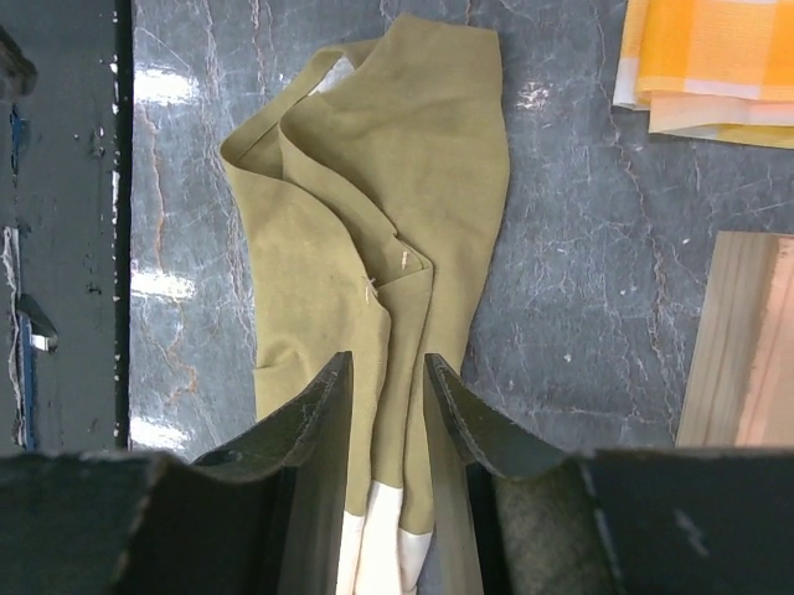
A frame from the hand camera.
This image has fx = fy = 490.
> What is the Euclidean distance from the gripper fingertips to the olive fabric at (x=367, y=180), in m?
0.088
